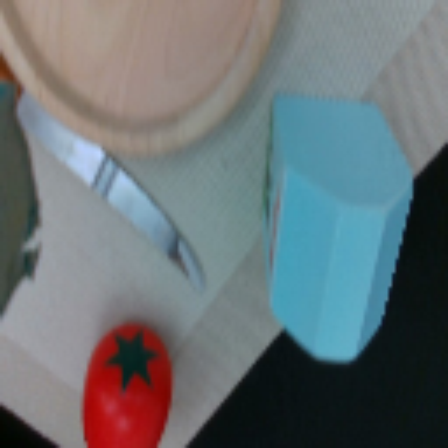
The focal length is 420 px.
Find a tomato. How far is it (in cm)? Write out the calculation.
Position in the image: (127, 379)
Opposite edges: (85, 385), (169, 385)
Span in the image = 169 − 85 = 84 px
Physical span ≈ 4.1 cm
Depth = focal length × physical span / span in the image = 420 × 4.1 / 84 = 20.5 cm
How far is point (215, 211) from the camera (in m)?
0.21
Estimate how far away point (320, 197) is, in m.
0.14
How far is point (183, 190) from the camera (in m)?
0.20
